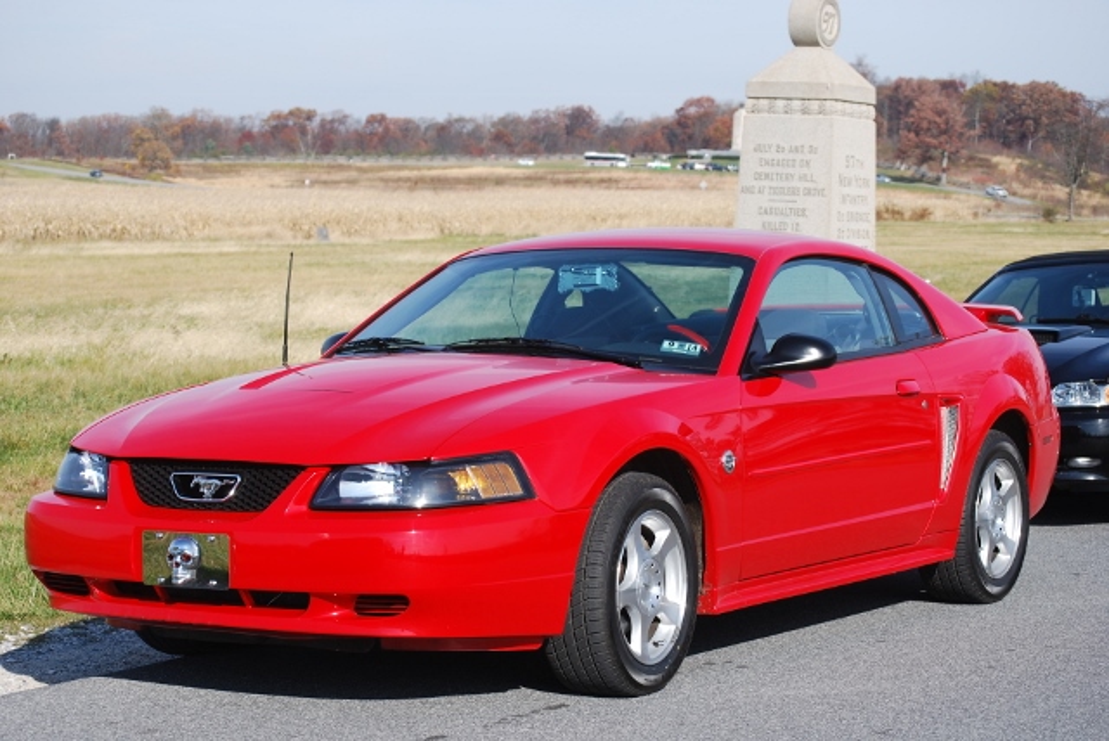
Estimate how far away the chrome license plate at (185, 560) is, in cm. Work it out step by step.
Endpoints: (142, 558), (229, 562)
Actual span ≈ 23.6 cm
Span in pixels = sqrt((229 - 142)^2 + (562 - 558)^2) = 87 px
Focal length ≈ 2530 px
Distance from the camera = focal length * actual span / span in pixels = 2530 * 23.6 / 87 = 686.3 cm
